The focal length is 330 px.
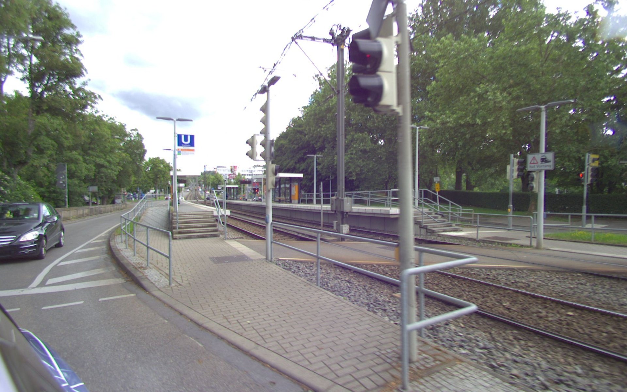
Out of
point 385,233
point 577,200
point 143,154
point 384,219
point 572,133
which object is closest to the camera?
point 385,233

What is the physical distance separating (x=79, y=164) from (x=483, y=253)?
43522mm

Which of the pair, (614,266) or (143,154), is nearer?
(614,266)

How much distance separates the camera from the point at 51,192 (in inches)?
1367

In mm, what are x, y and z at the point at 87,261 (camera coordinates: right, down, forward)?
(-5595, 1639, 8223)

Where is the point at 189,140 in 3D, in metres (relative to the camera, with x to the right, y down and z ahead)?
(-5.24, -2.31, 14.37)

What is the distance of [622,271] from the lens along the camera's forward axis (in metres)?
6.26

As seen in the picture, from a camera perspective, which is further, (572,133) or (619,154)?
(572,133)

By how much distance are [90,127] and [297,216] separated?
35.6 metres

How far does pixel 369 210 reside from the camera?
53.1 ft

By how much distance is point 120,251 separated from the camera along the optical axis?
9.13 meters

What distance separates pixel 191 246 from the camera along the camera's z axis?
9881 millimetres

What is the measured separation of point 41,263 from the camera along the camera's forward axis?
8182 millimetres

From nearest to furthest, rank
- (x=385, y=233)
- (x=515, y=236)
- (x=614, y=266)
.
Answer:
(x=614, y=266) < (x=515, y=236) < (x=385, y=233)

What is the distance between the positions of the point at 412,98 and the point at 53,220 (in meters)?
11.9

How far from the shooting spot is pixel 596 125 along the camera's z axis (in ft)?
84.6

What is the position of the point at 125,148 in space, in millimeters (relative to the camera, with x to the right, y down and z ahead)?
(-30011, -7488, 53538)

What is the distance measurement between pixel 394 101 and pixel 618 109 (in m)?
23.7

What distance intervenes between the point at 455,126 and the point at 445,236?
9835mm

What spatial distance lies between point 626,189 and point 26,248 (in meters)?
33.6

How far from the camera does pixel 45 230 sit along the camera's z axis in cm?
959

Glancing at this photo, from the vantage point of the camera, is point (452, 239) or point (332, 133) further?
point (332, 133)

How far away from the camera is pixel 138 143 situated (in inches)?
2123
